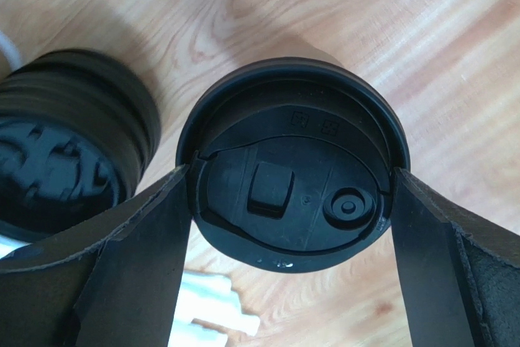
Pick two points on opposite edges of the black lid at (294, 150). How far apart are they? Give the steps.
Physical span ≈ 7.9 cm
Opposite edges: (256, 266), (324, 61)
Span in pixels = √((324 − 256)² + (266 − 61)²) = 216 px
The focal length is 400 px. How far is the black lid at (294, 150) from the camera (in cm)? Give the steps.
Depth = focal length × physical span / span in pixels = 400 × 7.9 / 216 = 14.6 cm
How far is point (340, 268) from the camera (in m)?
0.329
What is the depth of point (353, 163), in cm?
13.7
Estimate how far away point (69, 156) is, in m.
0.206
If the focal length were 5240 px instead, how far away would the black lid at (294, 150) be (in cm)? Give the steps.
Depth = focal length × physical span / span in pixels = 5240 × 7.9 / 216 = 191.6 cm
